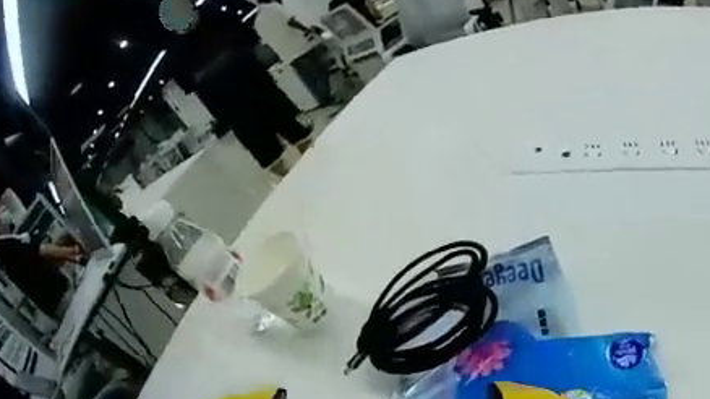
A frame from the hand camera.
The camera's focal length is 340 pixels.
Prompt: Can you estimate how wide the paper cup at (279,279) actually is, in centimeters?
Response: 6cm.

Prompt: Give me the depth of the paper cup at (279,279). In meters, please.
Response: 0.26m.

